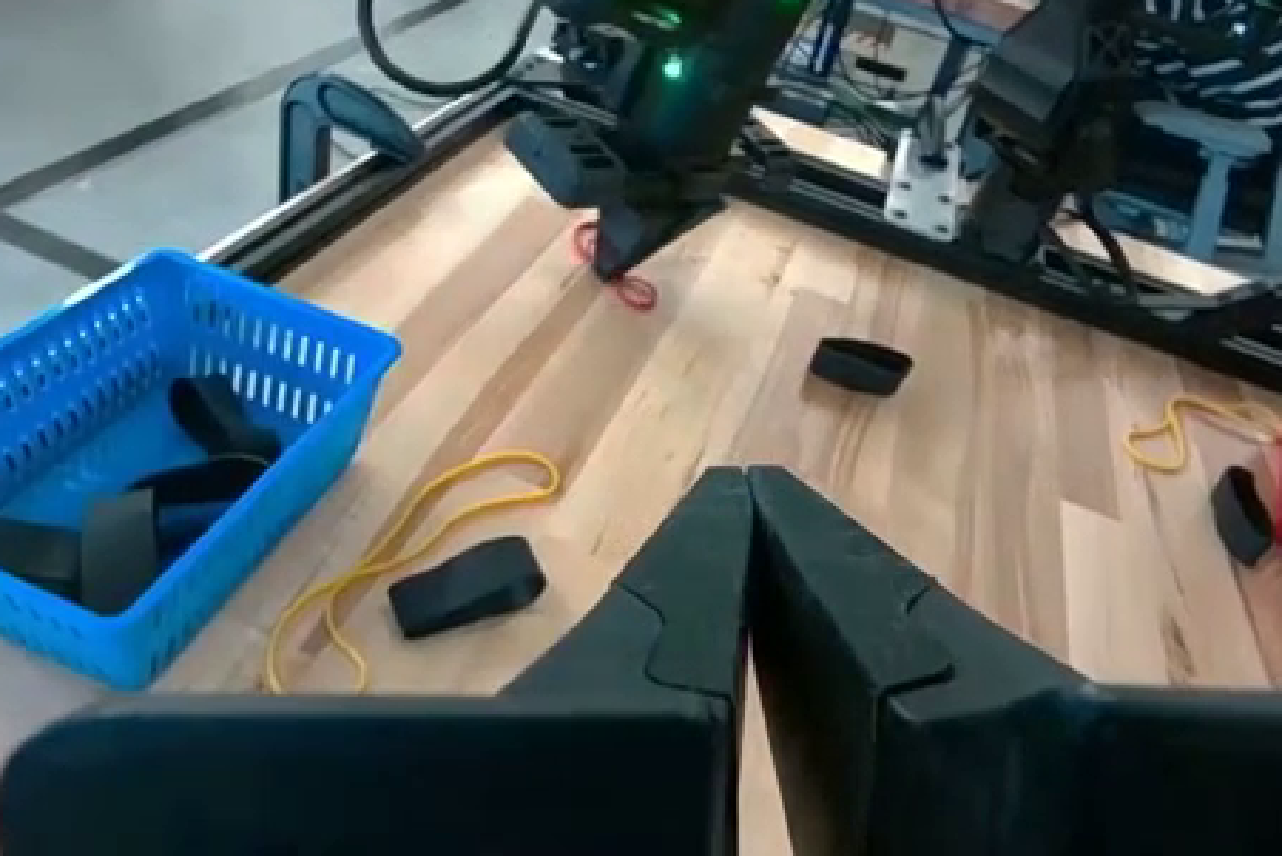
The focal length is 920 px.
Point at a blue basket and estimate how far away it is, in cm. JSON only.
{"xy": [27, 433], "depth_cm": 32.3}
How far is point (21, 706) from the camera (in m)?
0.273
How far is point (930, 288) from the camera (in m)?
0.619
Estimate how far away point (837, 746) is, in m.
0.068
